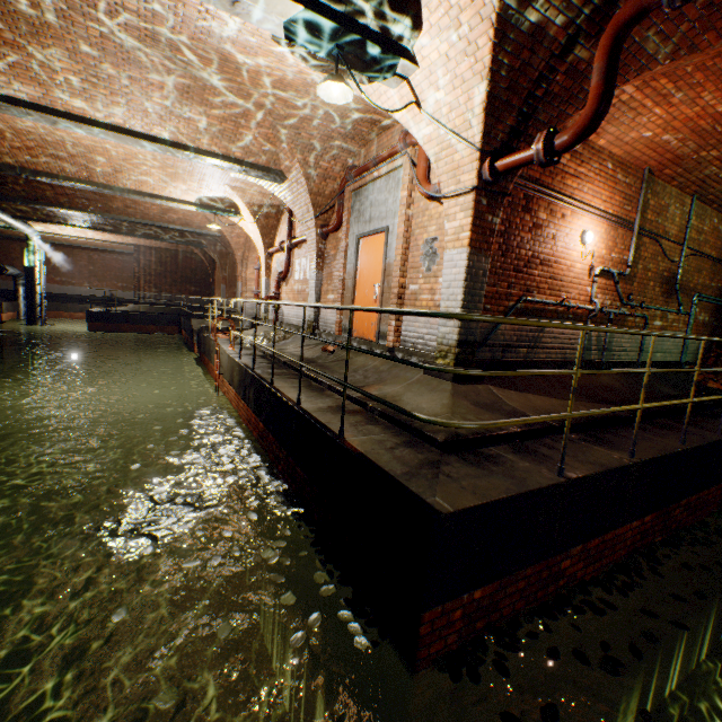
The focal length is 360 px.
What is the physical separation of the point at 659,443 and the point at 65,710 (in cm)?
935

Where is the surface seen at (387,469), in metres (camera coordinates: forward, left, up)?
(2.99, -0.22, -0.90)

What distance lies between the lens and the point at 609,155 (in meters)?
6.45

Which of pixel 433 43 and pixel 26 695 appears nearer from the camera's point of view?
pixel 433 43

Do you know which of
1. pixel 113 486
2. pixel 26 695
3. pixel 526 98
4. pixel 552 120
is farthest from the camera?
pixel 113 486

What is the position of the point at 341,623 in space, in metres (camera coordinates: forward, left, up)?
(3.61, 0.20, -2.62)

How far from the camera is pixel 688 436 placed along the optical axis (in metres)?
4.82

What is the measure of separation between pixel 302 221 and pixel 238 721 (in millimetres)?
9912

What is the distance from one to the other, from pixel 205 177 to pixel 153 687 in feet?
38.4

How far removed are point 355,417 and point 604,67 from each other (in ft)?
14.2

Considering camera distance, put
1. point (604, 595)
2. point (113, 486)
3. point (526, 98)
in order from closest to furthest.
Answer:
point (604, 595)
point (526, 98)
point (113, 486)

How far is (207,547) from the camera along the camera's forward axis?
8.63 m

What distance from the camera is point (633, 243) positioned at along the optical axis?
7.13 metres

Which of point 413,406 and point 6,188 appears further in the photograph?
point 6,188

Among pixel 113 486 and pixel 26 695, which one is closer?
pixel 26 695

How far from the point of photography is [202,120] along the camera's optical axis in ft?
22.6

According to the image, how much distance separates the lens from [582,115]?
11.8 ft

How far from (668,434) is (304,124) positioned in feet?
25.9

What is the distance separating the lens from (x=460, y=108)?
4.43 meters

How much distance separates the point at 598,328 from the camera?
10.0ft

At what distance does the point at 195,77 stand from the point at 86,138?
4676 mm

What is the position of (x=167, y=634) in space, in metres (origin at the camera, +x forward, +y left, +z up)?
(6.71, 3.59, -5.08)

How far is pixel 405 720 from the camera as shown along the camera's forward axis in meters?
2.69
